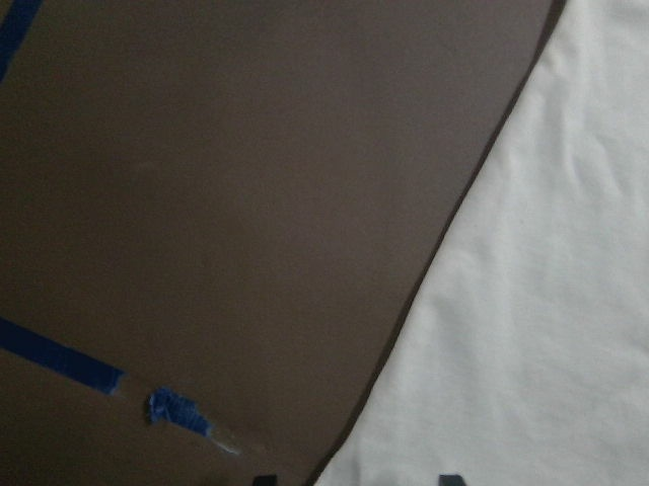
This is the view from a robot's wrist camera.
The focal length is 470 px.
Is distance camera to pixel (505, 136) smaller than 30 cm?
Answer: yes
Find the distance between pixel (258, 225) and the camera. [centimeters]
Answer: 17.5
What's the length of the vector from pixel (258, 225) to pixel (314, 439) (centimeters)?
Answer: 8.1
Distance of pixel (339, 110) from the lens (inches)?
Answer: 7.0
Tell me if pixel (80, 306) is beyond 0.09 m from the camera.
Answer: yes
